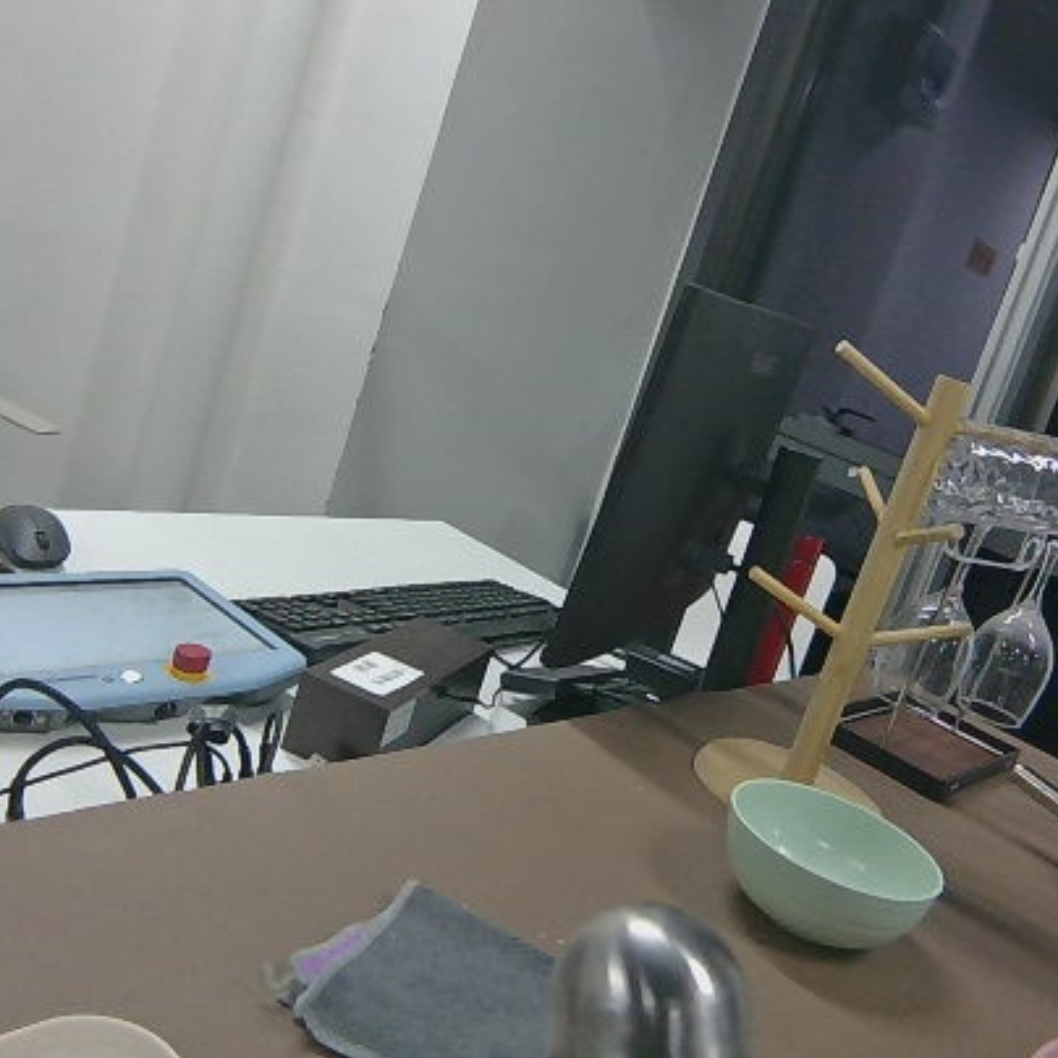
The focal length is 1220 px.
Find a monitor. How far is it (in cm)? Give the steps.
Location: (687, 475)
Edge pixels: (649, 642), (773, 313)
Span in pixels = √((773 - 649)² + (642 - 313)²) = 352 px
Real span ≈ 33.1 cm
Depth = focal length · real span / span in pixels = 1220 · 33.1 / 352 = 114.7 cm
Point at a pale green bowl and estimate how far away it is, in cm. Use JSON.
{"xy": [792, 823], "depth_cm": 79.3}
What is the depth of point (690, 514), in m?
1.123
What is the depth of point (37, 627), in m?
0.976
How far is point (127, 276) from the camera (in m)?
2.685
